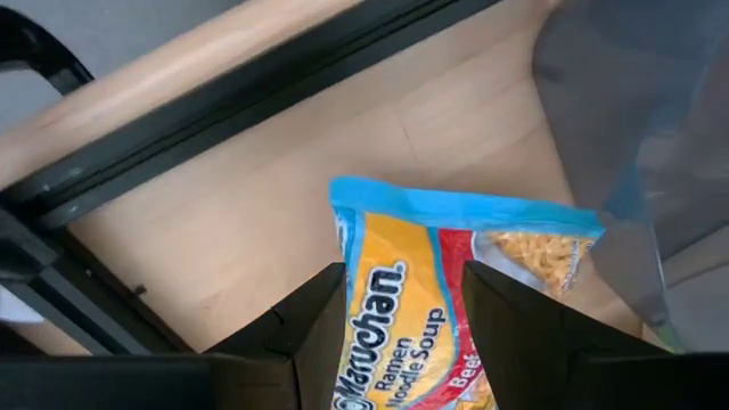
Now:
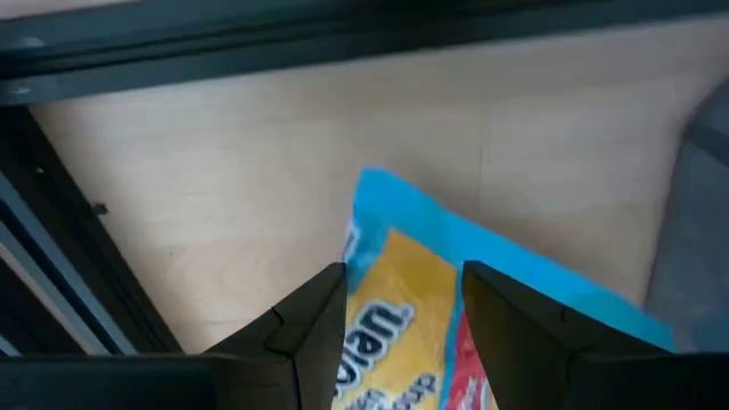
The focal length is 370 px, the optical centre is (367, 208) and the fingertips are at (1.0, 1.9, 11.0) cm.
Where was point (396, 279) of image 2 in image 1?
[385, 246]
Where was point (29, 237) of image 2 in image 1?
[91, 323]
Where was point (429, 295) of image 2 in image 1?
[413, 250]
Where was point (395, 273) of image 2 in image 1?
[382, 242]
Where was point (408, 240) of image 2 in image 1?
[382, 217]
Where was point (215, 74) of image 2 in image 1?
[200, 151]
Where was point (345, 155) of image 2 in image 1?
[315, 174]
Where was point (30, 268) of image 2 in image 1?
[93, 348]
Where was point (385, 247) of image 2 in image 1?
[367, 226]
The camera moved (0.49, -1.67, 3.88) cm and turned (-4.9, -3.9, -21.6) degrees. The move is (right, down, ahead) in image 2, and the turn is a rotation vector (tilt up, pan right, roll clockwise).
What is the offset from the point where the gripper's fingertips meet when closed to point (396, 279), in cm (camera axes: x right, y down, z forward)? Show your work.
Same point in image 1: (385, 246)
Lens distortion: small
Without the rotation = (385, 246) rotated by (4.9, 3.9, 21.6) degrees = (400, 224)
Disparity in y = 224 - 279 = -55 px
Pixels from centre = 224 - 208 = 16 px
Depth = (focal length × move down - pixels from centre × move ahead) / disparity = (370 × (-1.67) - 16 × 3.88) / (-55) = (-617.9 - 62.08) / (-55) = -679.98 / (-55) = 12.4 cm
Right of the camera = (x - centre x) × depth / focal length = (396 - 367) × 12.4 / 370 = 1.0 cm
Down from the camera = (y - centre y) × depth / focal length = (279 - 208) × 12.4 / 370 = 2.4 cm
Offset = (right, down, depth) - fingertips = (1.0, 2.4, 12.4) - (1.0, 1.9, 11.0) = (0.0, 0.5, 1.4) cm
Would closing now pinch that exact spot? maybe
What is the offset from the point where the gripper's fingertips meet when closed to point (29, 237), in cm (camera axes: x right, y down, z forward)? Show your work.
Same point in image 1: (91, 323)
Lens distortion: small
Without the rotation = (91, 323) rotated by (4.9, 3.9, 21.6) degrees = (115, 187)
Disparity in x = 115 - 29 = 86 px
Pixels from centre = 115 - 367 = -252 px
Depth = (focal length × move right - pixels from centre × move ahead) / disparity = (370 × 0.49 - (-252) × 3.88) / 86 = (181.3 - (-977.76)) / 86 = 1159.06 / 86 = 13.5 cm
Right of the camera ≈ -12.5 cm
Down from the camera ≈ 1.1 cm
Offset = (right, down, depth) - fingertips = (-12.5, 1.1, 13.5) - (1.0, 1.9, 11.0) = (-13.5, -0.8, 2.5) cm
Would closing now pinch that exact spot? no
